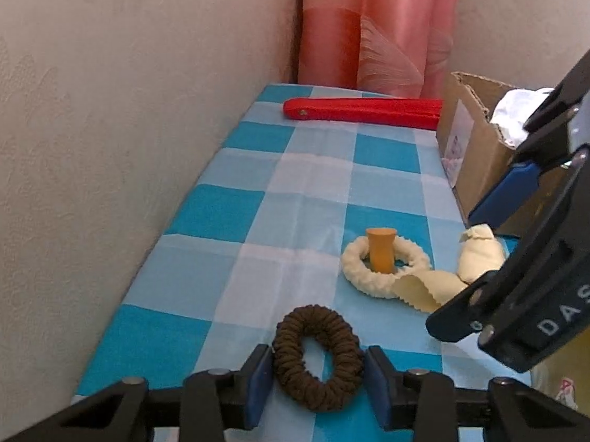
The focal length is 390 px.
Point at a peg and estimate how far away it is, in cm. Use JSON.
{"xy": [379, 249], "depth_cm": 20.3}
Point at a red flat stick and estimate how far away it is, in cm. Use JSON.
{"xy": [365, 110], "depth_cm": 36.2}
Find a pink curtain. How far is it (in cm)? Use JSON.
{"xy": [375, 3], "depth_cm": 42.5}
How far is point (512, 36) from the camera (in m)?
0.87
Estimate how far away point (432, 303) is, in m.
0.19
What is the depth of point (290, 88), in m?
0.42
